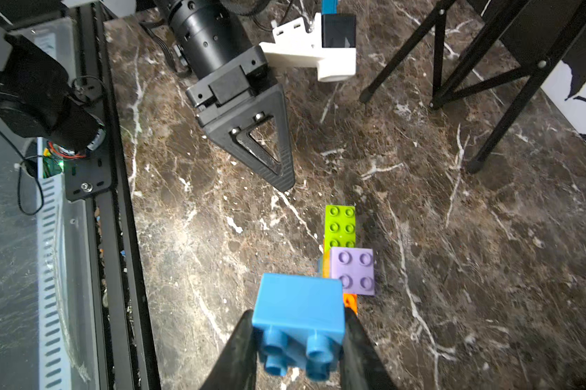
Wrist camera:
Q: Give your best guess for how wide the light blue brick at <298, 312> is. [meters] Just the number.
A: 0.031
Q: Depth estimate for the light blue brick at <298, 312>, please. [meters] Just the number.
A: 0.082
